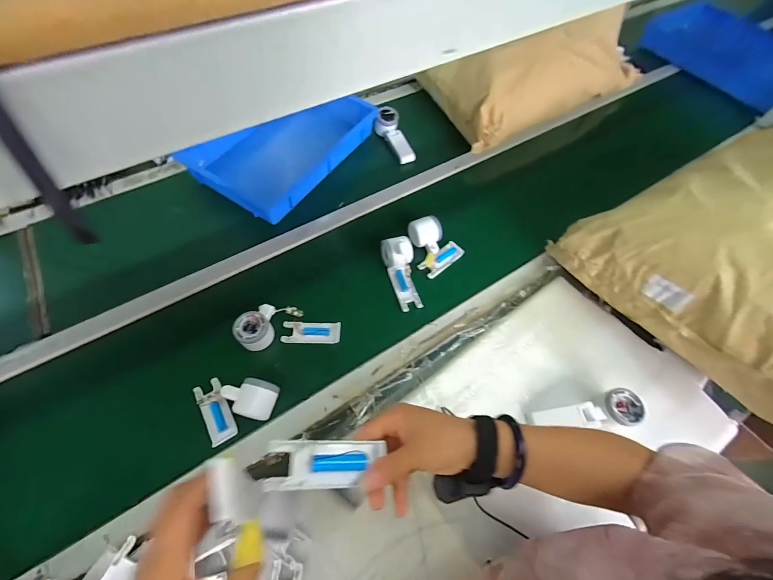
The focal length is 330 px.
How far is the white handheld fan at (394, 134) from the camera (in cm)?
86.2
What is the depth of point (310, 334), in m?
0.609
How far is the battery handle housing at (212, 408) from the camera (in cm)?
54.0
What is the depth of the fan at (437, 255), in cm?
69.8
